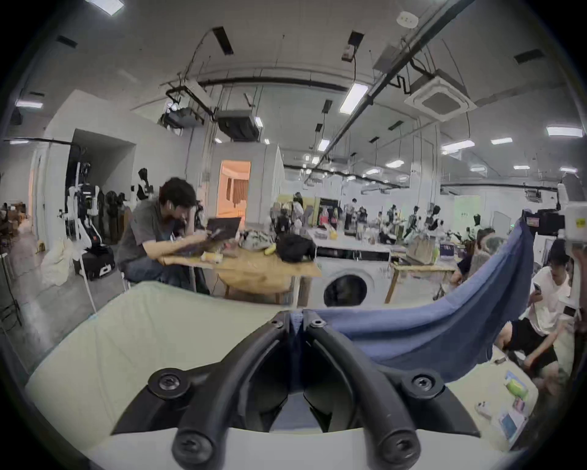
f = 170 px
how far away is the surface at [365, 166] from the camera in this shot
No need to be exact. 7.8 m
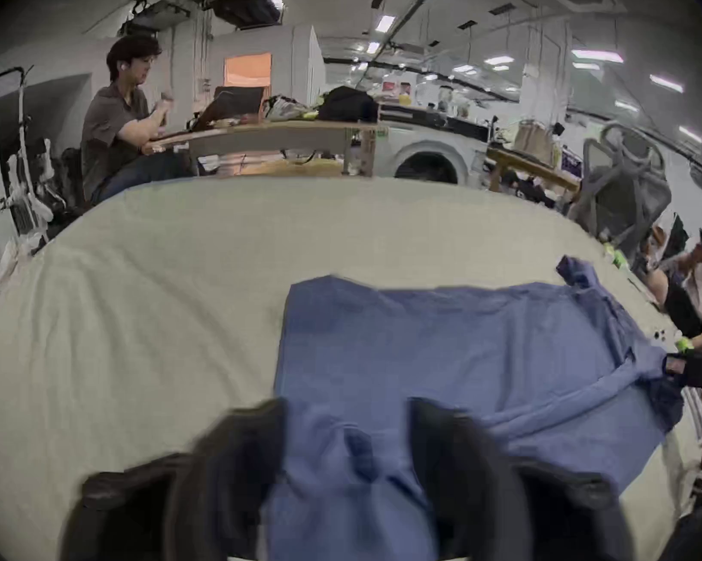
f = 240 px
how far away is the surface at [257, 95] from the camera in this shot
No need to be exact. 1.0 m
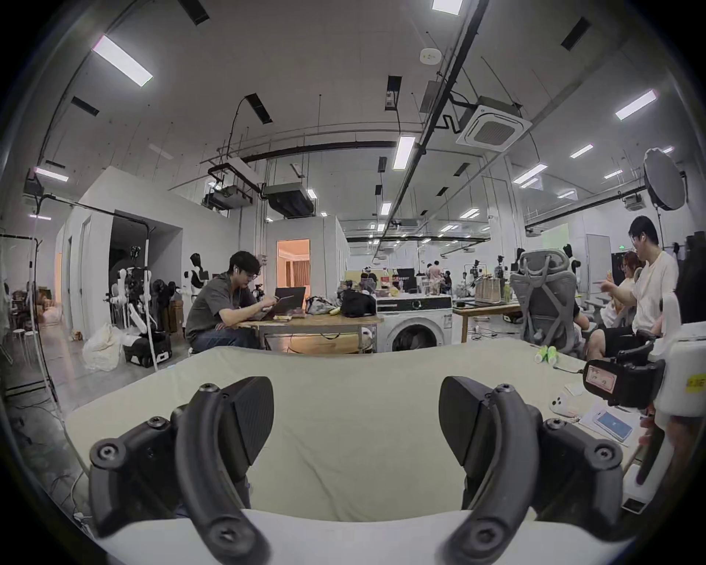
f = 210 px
how far away is the surface at [205, 190] from the camera in this shot
No need to be exact. 4.9 m
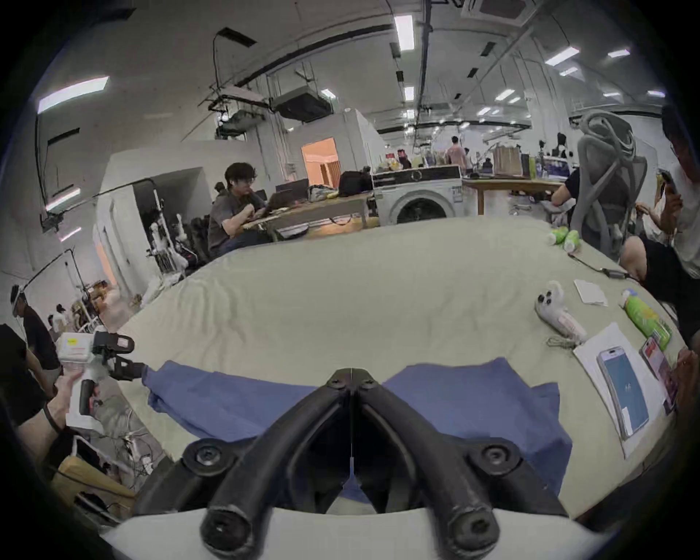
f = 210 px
how far away is the surface at [215, 194] from the camera in this shot
No need to be exact. 4.2 m
